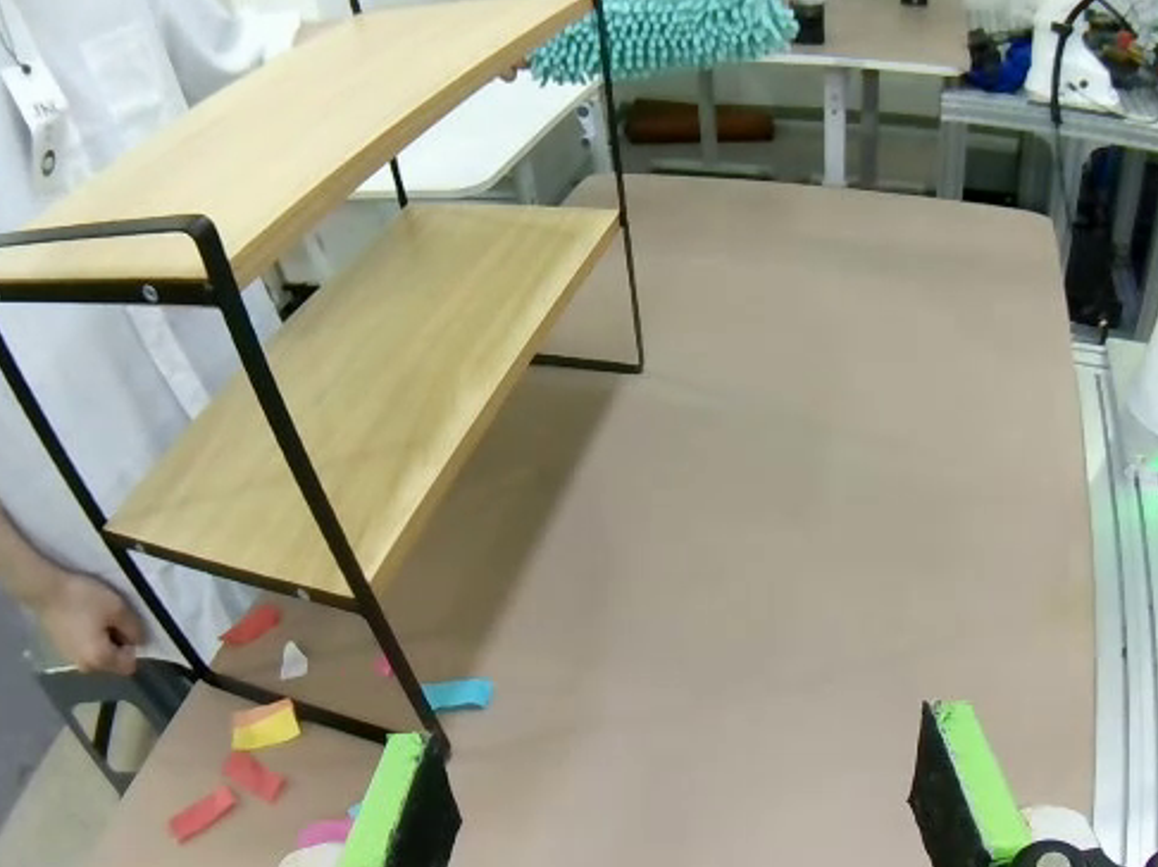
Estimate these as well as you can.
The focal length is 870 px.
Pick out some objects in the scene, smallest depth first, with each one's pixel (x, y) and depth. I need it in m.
1. pink paper piece: [330, 830]; 0.476 m
2. red paper piece: [203, 813]; 0.490 m
3. white name badge: [34, 91]; 0.508 m
4. red paper piece: [241, 768]; 0.517 m
5. yellow paper piece: [277, 727]; 0.535 m
6. blue paper piece: [461, 694]; 0.542 m
7. red paper piece: [263, 618]; 0.613 m

